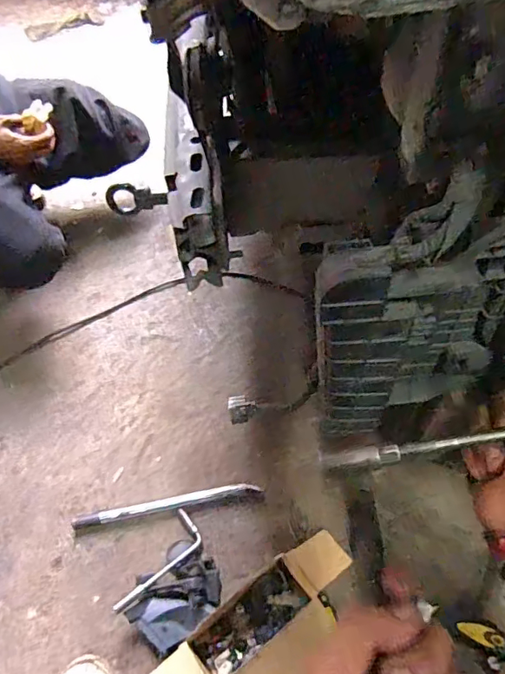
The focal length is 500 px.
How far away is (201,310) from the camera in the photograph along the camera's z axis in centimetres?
110.8

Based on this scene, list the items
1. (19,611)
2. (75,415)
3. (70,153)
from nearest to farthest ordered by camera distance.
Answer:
1. (19,611)
2. (75,415)
3. (70,153)

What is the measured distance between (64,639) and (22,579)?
11.6 cm

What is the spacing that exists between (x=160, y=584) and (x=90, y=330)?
0.543m

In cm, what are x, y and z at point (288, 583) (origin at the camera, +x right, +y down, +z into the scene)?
(5.3, 36.1, 71.5)

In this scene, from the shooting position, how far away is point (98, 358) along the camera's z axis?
1.020m

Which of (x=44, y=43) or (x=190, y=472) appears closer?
(x=190, y=472)

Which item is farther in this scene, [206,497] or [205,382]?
[205,382]

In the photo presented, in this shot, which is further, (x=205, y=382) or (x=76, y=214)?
(x=76, y=214)

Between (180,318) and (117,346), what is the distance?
5.71 inches

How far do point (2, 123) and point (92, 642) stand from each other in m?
0.902

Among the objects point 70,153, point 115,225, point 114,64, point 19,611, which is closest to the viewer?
point 19,611

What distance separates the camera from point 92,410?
37.44 inches

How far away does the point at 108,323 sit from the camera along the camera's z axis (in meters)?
1.083

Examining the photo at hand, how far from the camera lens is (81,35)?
2040 millimetres

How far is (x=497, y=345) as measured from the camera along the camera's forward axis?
0.344 metres

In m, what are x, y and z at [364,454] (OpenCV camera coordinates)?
(0.070, 0.073, 0.303)

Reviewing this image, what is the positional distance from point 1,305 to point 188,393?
0.519m

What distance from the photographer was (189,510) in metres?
0.817

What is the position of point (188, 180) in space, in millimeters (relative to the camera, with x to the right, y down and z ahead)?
(-73, -179, 581)

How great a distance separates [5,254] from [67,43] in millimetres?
1432

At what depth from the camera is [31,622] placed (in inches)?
29.12

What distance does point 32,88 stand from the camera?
1.124m
